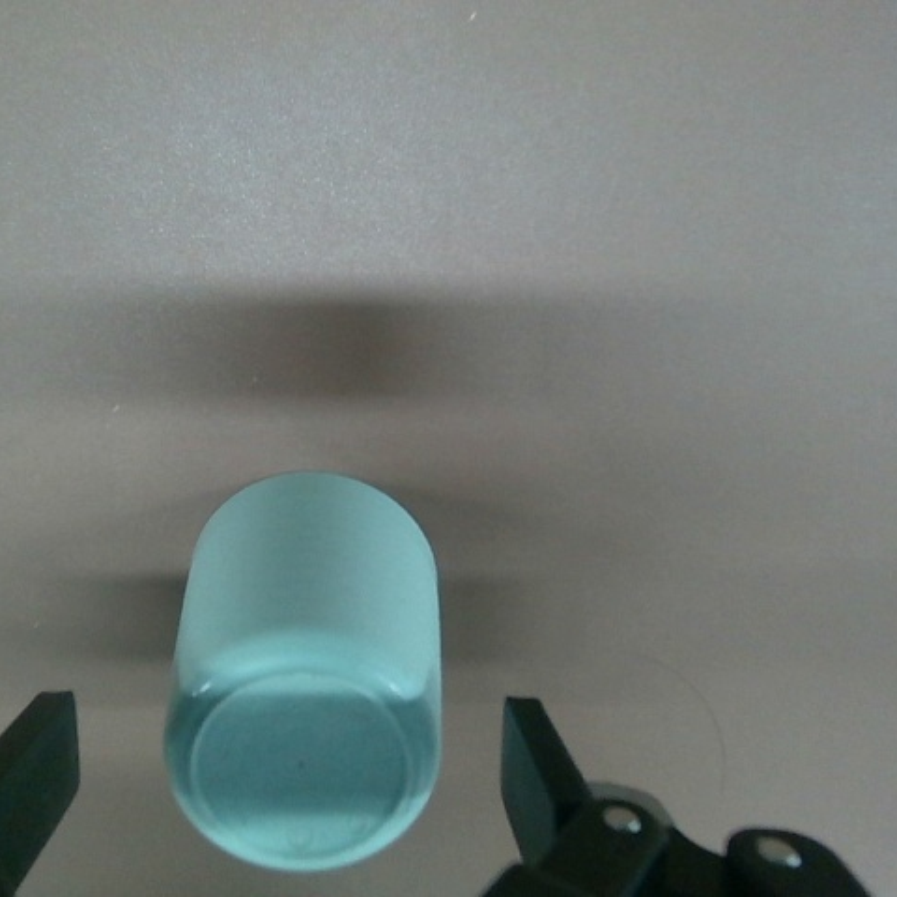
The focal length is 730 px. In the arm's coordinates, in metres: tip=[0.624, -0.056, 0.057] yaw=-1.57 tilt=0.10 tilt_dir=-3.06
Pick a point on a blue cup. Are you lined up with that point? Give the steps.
Blue cup: at (305, 705)
Going straight down, the gripper lands at: (297, 714)
Gap right in the picture ≈ 0.003 m
Gap up in the picture ≈ 0.016 m
Picture right, in the arm's axes = (cos(yaw), sin(yaw)) = (cos(-1.57), sin(-1.57)) = (0.001, -1.000)
Picture up, in the arm's axes = (-sin(yaw), cos(yaw)) = (1.000, 0.001)
Move = gap right · picture right + gap up · picture up = 0.003 · (0.001, -1.000) + 0.016 · (1.000, 0.001) = (0.016, -0.003) m
Target = tip + move = (0.624, -0.056) + (0.016, -0.003) = (0.640, -0.059) m
Distance to move = √(0.016² + (-0.003)²) = 0.016 m
Lined up (within 0.02 m)? 0.016 < 0.02, so yes
